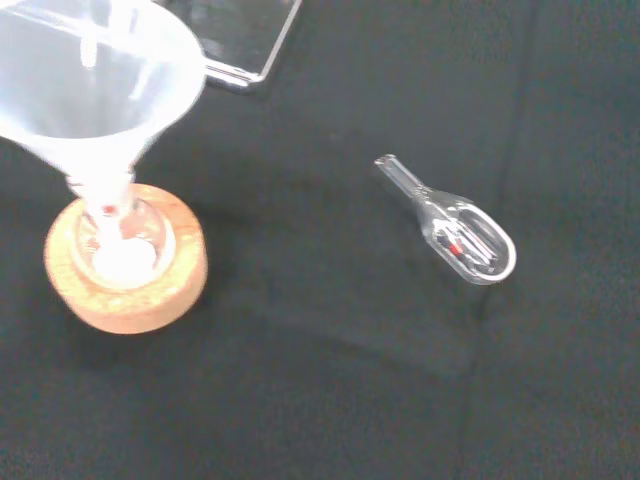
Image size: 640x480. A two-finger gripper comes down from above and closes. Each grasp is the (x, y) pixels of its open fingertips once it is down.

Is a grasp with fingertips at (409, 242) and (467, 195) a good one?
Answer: Yes

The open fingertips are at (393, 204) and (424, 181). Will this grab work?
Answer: Yes

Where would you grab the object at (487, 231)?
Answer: [[403, 243], [473, 194]]

